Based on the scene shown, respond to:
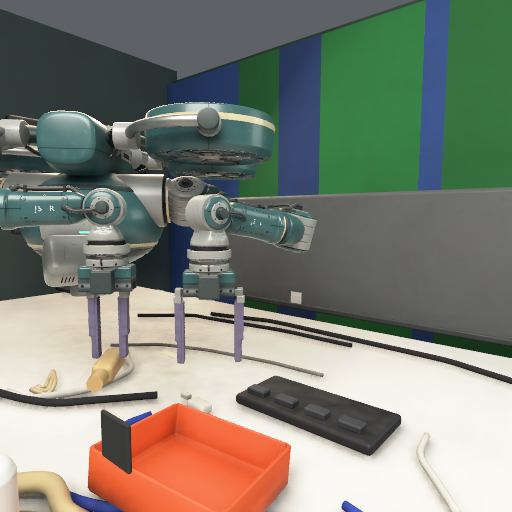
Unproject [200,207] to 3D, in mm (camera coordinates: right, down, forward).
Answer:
(-83, -72, 601)

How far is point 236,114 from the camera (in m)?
0.64

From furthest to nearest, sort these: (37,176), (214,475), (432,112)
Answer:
(432,112) → (37,176) → (214,475)

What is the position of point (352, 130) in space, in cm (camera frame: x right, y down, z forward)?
(58.3, -75.9, 243.1)

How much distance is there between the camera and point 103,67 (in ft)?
10.02

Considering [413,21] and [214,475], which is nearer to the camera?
[214,475]

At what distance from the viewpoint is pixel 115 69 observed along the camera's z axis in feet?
10.27

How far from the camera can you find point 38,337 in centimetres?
129.3

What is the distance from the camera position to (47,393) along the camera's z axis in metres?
0.85

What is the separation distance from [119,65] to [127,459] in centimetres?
348.5

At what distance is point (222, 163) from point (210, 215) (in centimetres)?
29.1

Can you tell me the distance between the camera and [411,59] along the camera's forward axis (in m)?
2.18

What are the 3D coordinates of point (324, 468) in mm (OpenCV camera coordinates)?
(106, 329, 623)

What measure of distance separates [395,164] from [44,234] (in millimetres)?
1998

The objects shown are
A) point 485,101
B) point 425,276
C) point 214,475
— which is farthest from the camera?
point 485,101

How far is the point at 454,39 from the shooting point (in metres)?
2.04

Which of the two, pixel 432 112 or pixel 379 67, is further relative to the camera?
pixel 379 67

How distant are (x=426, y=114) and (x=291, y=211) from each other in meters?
1.76

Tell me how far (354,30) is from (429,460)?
2.42 m

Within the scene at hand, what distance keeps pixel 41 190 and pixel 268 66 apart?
2.55 meters

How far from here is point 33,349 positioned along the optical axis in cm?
117.5

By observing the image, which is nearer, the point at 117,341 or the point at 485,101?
the point at 117,341

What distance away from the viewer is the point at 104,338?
50.58 inches
